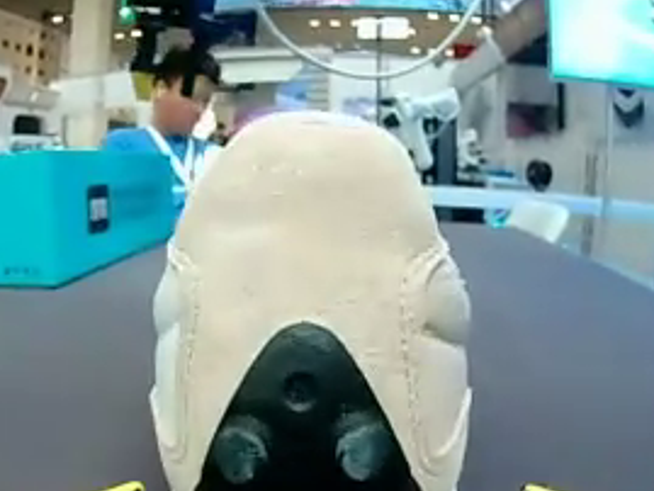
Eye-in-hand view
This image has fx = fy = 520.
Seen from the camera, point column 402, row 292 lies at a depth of 0.1 m.
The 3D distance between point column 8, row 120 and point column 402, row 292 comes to 8.4 m.
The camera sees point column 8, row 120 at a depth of 6.6 m.
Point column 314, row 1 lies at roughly 6.5 m from the camera.
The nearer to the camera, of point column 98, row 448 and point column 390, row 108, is point column 98, row 448.
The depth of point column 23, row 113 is 6.8 m.
